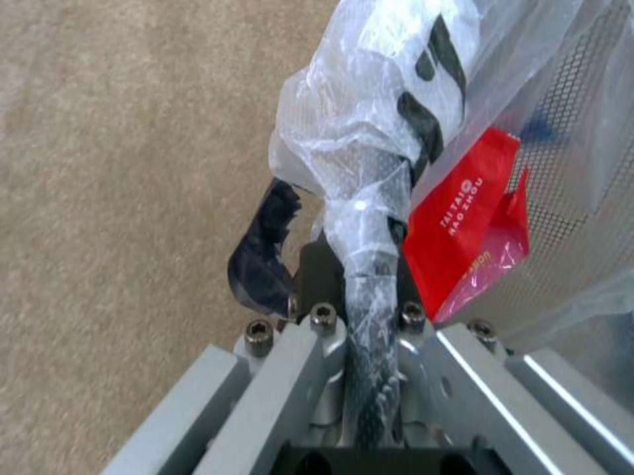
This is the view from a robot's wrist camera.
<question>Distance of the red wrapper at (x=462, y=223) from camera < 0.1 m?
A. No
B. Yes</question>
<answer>A</answer>
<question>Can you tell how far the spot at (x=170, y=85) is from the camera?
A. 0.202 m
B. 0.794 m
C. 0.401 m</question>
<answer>C</answer>
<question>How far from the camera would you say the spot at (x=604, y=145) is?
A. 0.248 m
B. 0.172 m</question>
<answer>B</answer>
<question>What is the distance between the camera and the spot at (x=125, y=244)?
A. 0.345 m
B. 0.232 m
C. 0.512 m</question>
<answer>A</answer>
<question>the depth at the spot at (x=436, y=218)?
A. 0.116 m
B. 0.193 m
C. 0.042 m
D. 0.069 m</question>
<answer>B</answer>
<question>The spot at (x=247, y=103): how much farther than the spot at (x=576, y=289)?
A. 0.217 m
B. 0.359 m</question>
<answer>A</answer>
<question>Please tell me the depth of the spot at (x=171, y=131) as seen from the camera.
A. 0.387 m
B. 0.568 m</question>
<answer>A</answer>
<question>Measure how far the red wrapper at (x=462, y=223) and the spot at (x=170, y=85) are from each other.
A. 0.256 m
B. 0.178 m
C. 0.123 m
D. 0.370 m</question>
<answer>D</answer>
